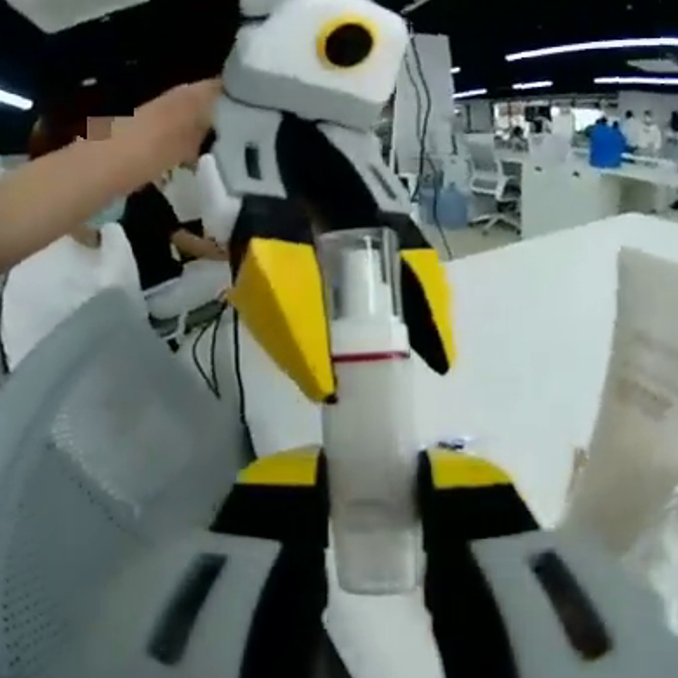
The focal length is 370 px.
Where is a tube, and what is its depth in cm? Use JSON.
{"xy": [372, 445], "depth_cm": 9.7}
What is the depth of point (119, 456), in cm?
16.8
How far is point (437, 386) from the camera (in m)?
0.337
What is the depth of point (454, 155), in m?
3.584
